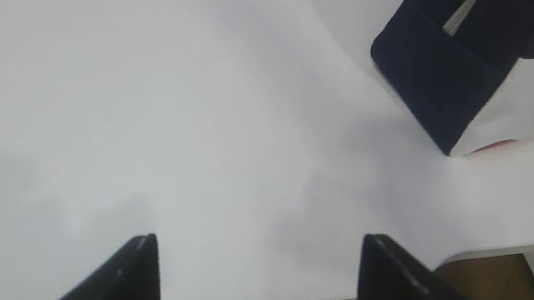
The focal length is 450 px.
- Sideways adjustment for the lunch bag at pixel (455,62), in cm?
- Right by 15.9 cm
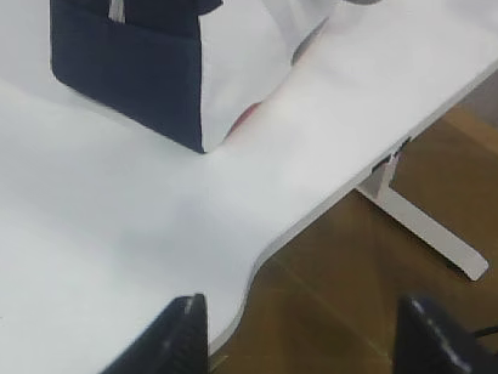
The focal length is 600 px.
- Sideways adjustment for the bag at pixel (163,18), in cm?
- Left by 8.3 cm
